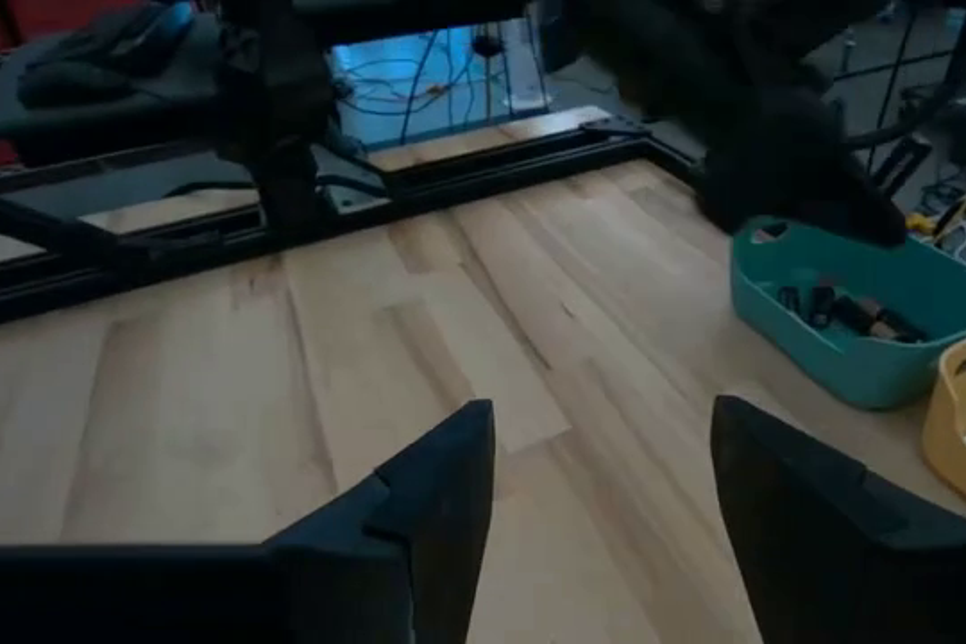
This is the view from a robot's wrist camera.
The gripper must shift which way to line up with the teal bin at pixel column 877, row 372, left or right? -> right
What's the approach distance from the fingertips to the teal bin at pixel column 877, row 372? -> approximately 19.0 centimeters
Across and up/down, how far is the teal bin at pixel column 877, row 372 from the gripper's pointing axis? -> right 17.3 centimeters and down 7.9 centimeters
